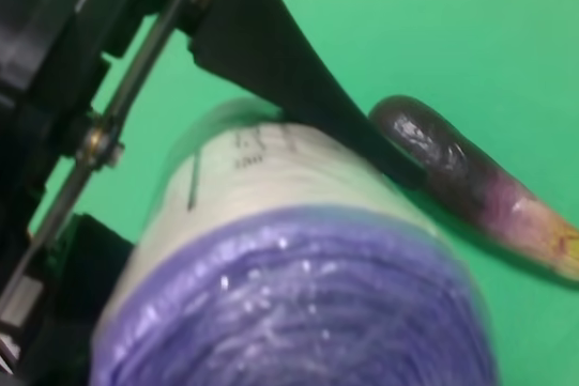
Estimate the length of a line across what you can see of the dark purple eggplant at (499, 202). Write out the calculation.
True size ≈ 3.4 cm
Edges: (478, 229), (518, 181)
Size in the image = √((518 − 478)² + (229 − 181)²) = 62 px
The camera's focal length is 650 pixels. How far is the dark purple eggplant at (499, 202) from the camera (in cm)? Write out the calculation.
Distance from the camera = focal length × true size ÷ size in the image = 650 × 3.4 ÷ 62 = 35.6 cm
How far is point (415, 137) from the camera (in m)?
0.366
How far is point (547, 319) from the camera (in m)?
0.372
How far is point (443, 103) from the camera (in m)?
0.404
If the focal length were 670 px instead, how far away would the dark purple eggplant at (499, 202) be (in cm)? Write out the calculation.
Distance from the camera = focal length × true size ÷ size in the image = 670 × 3.4 ÷ 62 = 36.7 cm
